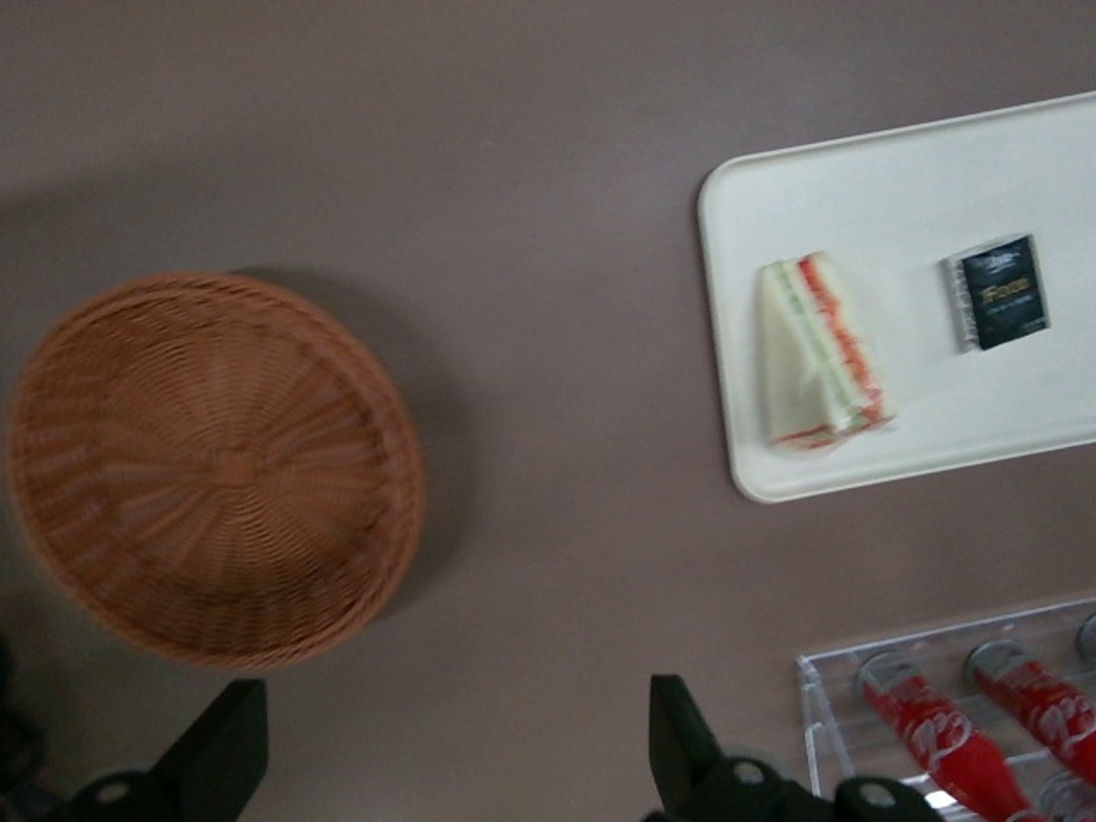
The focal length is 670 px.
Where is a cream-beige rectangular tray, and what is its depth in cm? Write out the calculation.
Location: (893, 201)
Opposite edges: (886, 132), (947, 467)
Span in pixels = √((947 − 886)² + (467 − 132)²) = 341 px
Physical span ≈ 26.9 cm
Depth = focal length × physical span ÷ span in pixels = 670 × 26.9 ÷ 341 = 52.9 cm
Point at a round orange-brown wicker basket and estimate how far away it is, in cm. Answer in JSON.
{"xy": [218, 480], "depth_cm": 50.6}
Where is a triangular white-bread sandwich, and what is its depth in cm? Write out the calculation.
Location: (824, 389)
Opposite edges: (765, 368), (862, 330)
Span in pixels = √((862 − 765)² + (368 − 330)²) = 104 px
Physical span ≈ 7.4 cm
Depth = focal length × physical span ÷ span in pixels = 670 × 7.4 ÷ 104 = 47.7 cm
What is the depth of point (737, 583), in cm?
55.8
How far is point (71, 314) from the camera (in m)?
0.435
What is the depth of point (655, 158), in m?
0.484
